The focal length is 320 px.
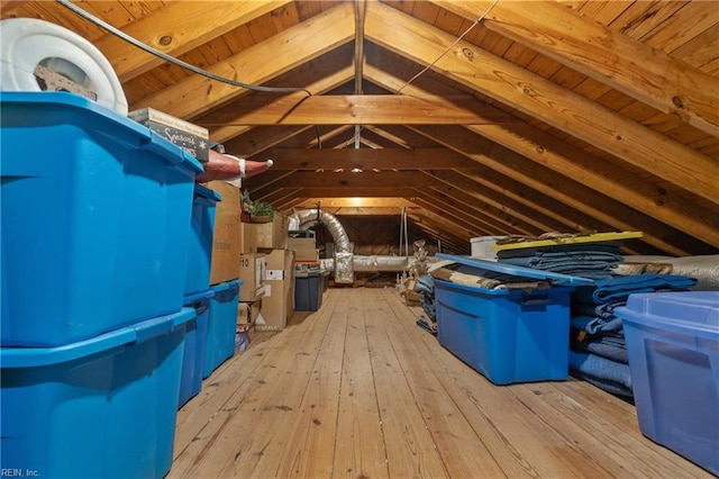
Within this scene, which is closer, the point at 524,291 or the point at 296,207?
the point at 524,291

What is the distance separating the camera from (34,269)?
1.92 feet

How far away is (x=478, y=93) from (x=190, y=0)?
6.08 ft

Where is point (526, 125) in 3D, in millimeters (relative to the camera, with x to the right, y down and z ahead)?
(1217, -832, 2303)

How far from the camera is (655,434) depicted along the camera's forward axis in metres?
1.11

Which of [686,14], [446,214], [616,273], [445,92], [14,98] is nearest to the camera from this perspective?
[14,98]

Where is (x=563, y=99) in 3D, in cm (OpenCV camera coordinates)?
(119, -81, 184)

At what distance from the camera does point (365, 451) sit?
1.09 meters

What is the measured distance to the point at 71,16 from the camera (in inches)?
53.7

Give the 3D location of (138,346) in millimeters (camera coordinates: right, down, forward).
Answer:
(-545, 265, 780)

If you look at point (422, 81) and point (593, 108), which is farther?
point (422, 81)

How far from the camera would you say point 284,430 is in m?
1.22

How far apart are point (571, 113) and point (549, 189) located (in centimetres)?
97

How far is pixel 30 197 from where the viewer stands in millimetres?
585

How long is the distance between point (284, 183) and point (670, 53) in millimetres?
3614

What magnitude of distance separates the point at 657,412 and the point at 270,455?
1.34 m

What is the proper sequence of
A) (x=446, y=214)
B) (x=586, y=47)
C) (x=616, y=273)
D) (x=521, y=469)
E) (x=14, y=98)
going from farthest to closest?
(x=446, y=214)
(x=616, y=273)
(x=586, y=47)
(x=521, y=469)
(x=14, y=98)

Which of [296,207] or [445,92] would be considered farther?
[296,207]

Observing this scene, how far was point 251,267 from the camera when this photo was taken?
7.86ft

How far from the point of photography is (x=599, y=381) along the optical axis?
5.24 feet

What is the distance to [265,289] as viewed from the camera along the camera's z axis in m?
2.74

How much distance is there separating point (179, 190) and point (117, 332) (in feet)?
1.37

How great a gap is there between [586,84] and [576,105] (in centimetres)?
11
